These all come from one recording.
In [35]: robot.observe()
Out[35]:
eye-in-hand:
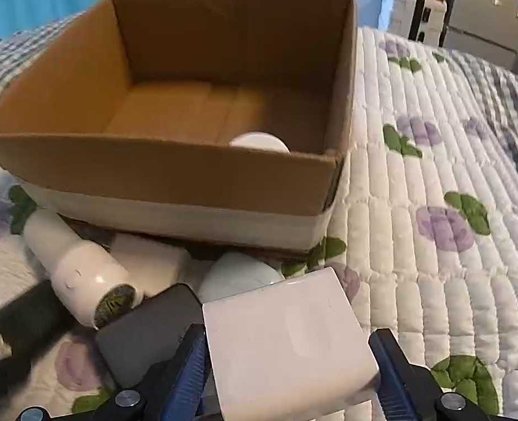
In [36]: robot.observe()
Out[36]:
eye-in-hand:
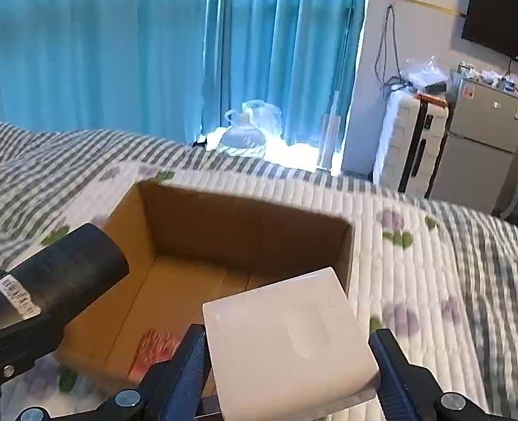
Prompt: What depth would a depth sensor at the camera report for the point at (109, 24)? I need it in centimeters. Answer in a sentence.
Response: That's 117.0 cm.

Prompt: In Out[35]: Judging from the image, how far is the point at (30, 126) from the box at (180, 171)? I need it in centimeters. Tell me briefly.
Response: Best guess: 14.4 cm.

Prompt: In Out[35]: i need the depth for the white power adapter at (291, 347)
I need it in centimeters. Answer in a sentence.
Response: It's about 9.9 cm away.

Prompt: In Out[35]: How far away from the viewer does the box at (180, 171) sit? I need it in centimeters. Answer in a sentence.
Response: I'd say 15.5 cm.

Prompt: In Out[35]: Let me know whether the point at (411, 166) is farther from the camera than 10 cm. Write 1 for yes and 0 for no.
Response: 1

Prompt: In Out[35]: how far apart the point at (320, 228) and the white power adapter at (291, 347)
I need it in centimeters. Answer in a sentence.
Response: My estimate is 9.7 cm.

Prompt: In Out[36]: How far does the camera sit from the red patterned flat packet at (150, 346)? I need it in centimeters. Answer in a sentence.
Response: The camera is 31.1 cm from the red patterned flat packet at (150, 346).

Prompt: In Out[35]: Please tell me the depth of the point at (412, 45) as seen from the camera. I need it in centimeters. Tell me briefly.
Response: Depth: 39.8 cm.

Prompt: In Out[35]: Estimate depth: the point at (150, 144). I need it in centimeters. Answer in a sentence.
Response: Its depth is about 14.4 cm.

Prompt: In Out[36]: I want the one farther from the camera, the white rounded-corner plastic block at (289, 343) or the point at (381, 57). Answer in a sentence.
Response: I'd go with the point at (381, 57).

